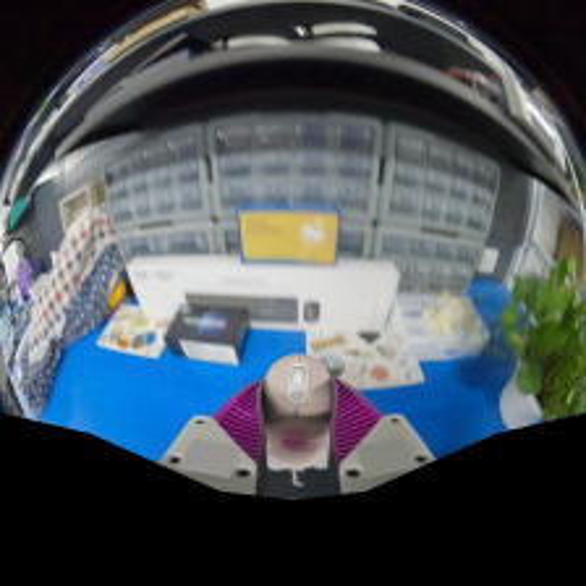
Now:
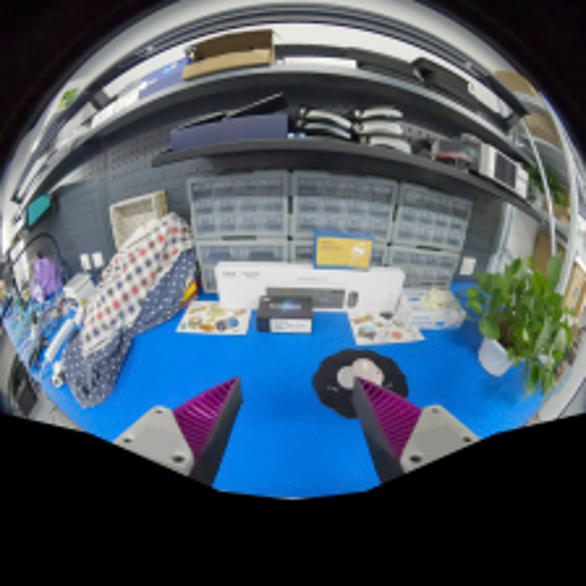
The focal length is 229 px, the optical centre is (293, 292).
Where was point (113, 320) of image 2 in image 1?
[46, 329]
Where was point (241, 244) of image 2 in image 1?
[159, 233]
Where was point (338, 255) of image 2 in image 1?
[279, 242]
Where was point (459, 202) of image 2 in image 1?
[483, 164]
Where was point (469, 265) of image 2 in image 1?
[491, 259]
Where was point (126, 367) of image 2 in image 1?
[55, 382]
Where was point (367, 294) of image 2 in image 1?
[335, 304]
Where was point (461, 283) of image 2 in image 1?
[482, 285]
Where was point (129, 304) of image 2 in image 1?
[55, 313]
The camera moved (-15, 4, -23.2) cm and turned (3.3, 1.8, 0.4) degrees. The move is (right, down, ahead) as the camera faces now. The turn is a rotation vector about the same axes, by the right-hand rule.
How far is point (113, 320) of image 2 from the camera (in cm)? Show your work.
In image 1: (46, 329)
Lens distortion: too large to triangulate
Depth: about 48.7 cm
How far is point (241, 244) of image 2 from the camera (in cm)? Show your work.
In image 1: (159, 233)
Lens distortion: too large to triangulate
Depth: about 64.3 cm
